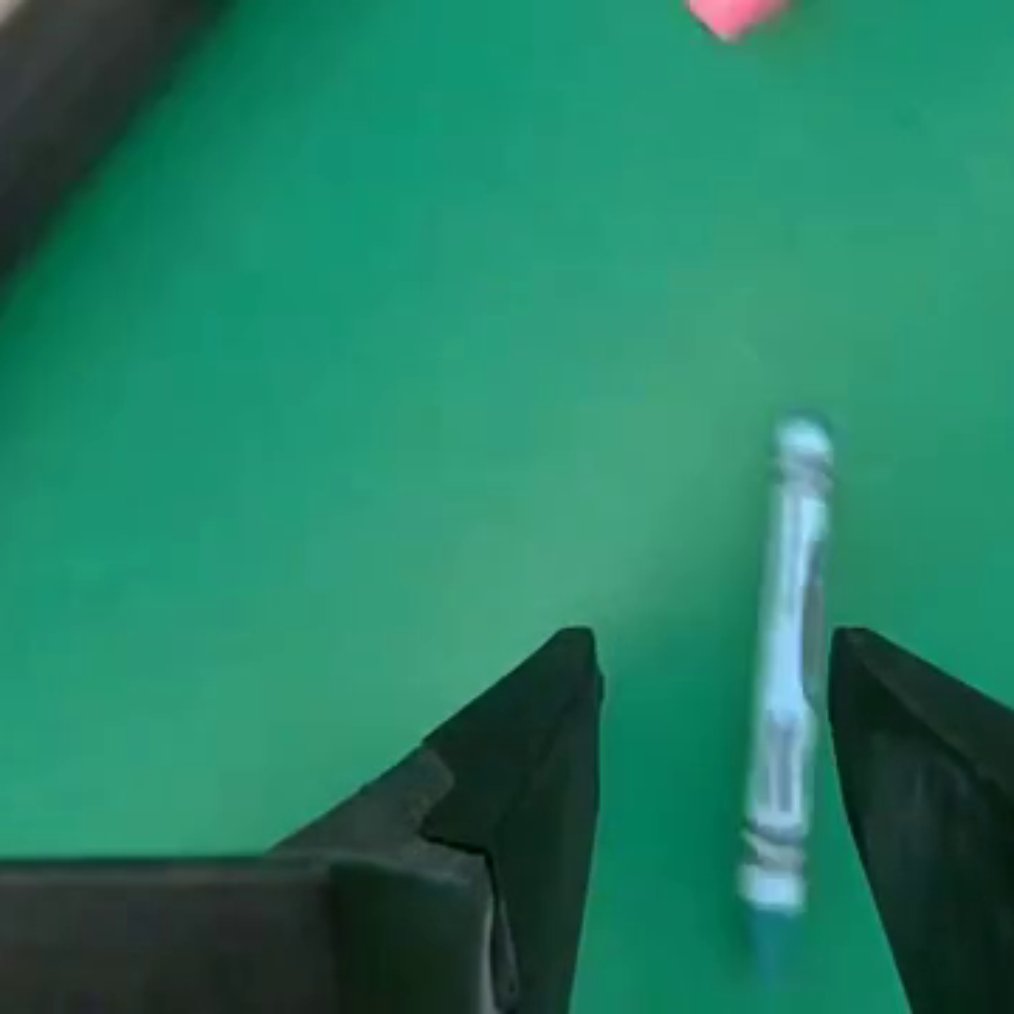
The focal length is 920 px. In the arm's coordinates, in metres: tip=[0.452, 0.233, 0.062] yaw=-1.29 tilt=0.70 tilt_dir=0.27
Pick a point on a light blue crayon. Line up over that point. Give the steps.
Light blue crayon: at (787, 663)
Where the gripper would land: (689, 726)
Offset right in the picture ≈ 0.017 m
Offset up in the picture ≈ 0.011 m
Picture right, in the arm's axes = (cos(yaw), sin(yaw)) = (cos(-1.29), sin(-1.29)) = (0.277, -0.961)
Picture up, in the arm's axes = (-sin(yaw), cos(yaw)) = (0.961, 0.277)
Move = offset right * picture right + offset up * picture up = 0.017 * (0.277, -0.961) + 0.011 * (0.961, 0.277) = (0.015, -0.013) m
Target = tip + move = (0.452, 0.233) + (0.015, -0.013) = (0.467, 0.220) m
Distance to move = sqrt(0.015^2 + (-0.013)^2) = 0.01985 m
Lined up already (within 0.02 m)? 0.01985 < 0.02, so yes
